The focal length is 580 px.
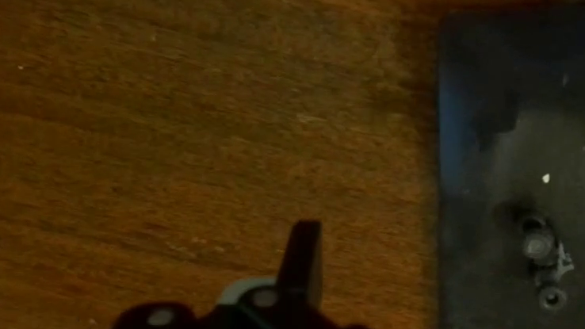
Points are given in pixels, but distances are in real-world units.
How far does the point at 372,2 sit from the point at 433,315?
15.4 centimetres

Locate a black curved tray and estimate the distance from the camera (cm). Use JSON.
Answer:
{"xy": [567, 93], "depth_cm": 22.9}

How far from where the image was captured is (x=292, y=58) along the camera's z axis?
0.270 meters

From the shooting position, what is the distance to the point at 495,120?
0.238 metres

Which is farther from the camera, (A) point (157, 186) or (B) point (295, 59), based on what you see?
(A) point (157, 186)

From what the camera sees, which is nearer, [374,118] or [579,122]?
[579,122]

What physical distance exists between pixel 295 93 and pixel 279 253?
3.22 inches

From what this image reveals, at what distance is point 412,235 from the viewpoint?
276 mm

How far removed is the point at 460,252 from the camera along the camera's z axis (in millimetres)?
257

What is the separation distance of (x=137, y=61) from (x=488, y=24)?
16.5 cm

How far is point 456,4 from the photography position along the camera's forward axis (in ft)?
0.804

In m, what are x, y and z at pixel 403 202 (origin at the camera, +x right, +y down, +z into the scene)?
(0.053, 0.018, 0.273)

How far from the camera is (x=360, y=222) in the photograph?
28.1cm

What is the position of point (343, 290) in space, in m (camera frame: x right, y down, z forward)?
(0.026, 0.064, 0.293)

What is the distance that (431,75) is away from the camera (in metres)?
0.255

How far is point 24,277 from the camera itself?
341 mm

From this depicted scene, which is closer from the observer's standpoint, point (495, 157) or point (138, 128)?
point (495, 157)

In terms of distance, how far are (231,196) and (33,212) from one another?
11.1 centimetres
